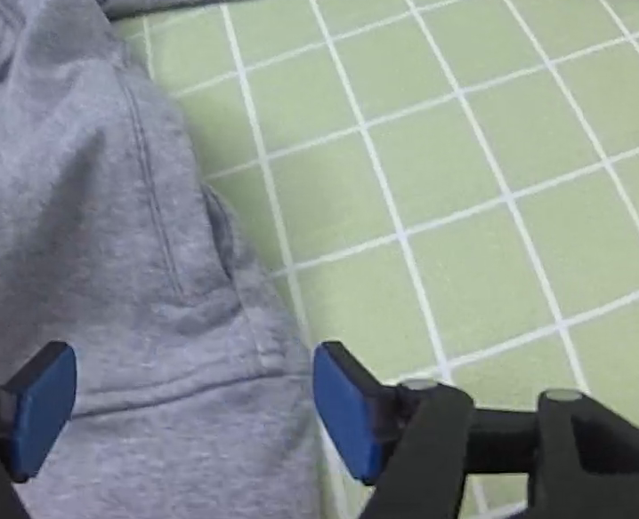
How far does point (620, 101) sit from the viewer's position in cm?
21.7

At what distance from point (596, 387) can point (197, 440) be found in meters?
0.118

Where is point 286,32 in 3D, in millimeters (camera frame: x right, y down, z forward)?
(-12, -94, 264)

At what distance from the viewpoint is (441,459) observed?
0.251 ft

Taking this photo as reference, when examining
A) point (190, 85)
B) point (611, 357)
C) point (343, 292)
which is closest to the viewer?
point (611, 357)

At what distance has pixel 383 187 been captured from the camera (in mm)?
223

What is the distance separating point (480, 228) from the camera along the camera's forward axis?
20.9cm

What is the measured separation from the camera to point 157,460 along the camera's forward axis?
18.8 cm

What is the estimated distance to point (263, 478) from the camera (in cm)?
18.2

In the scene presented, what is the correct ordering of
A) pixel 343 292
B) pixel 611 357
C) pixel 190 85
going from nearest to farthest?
pixel 611 357 → pixel 343 292 → pixel 190 85

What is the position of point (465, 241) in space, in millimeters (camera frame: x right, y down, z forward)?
(47, -5, 208)

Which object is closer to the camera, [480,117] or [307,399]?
[307,399]

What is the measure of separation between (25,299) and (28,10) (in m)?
0.160

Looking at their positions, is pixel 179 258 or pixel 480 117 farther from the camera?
pixel 480 117

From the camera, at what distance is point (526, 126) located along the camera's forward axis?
22.1 centimetres

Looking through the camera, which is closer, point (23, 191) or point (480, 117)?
point (23, 191)

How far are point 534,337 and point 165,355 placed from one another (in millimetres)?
112

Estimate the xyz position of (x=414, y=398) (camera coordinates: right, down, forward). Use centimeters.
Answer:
(1.4, 2.0, 9.6)

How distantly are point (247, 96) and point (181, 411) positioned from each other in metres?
0.126

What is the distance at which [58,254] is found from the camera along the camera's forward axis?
0.195 meters

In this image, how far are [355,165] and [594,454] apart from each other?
0.159m

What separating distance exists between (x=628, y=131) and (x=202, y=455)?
17.5cm

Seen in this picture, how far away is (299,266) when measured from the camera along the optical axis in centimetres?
21.7
